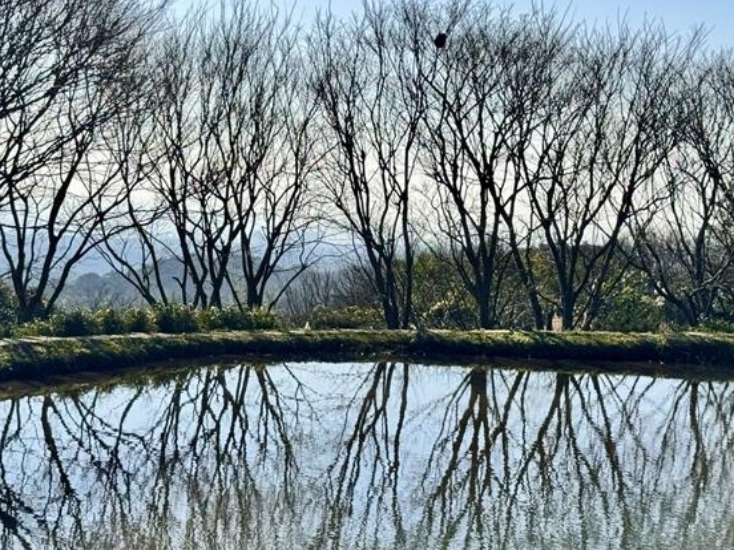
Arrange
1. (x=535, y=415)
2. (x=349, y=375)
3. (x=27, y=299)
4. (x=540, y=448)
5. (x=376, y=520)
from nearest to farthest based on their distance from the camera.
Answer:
(x=376, y=520), (x=540, y=448), (x=535, y=415), (x=349, y=375), (x=27, y=299)

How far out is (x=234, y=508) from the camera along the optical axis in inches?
334

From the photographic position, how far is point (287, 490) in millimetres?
9121

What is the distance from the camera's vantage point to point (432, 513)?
8520 mm

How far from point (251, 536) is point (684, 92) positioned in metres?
18.4

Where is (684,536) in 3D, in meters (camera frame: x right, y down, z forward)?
(1.81, 1.49, 8.01)

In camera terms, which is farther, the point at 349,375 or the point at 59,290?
the point at 59,290

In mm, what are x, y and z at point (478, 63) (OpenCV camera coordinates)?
(1912, -3660, 23484)

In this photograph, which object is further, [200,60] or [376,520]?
[200,60]

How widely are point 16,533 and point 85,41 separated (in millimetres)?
12067

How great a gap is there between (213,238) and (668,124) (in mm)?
8516

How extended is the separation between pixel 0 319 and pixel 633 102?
37.9ft

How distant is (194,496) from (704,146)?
17802 millimetres

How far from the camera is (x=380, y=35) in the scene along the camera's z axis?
2400cm

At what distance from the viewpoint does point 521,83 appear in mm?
23488

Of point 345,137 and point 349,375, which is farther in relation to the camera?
point 345,137

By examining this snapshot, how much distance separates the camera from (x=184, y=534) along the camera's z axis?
7.69 meters

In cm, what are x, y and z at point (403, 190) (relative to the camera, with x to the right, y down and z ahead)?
(66, -153, 2457)

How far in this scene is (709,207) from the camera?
25.6 m

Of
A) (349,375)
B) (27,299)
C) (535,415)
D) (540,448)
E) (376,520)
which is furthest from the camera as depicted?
(27,299)

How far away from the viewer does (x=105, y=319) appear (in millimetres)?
18252

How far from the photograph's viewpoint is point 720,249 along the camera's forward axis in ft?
89.0

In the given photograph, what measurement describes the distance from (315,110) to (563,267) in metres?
5.26
